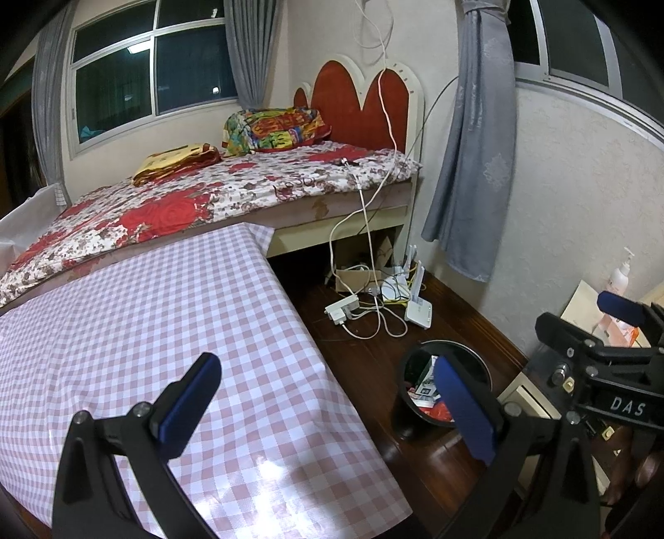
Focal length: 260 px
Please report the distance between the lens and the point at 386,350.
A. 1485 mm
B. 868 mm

B.

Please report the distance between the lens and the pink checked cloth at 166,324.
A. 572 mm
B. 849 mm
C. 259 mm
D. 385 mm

D.

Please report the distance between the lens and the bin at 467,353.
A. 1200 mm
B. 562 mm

B.

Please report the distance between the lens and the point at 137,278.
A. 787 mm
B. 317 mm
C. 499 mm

C.

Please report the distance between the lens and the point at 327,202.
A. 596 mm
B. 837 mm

B.

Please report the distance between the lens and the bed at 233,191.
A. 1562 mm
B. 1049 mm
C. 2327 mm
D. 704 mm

D.

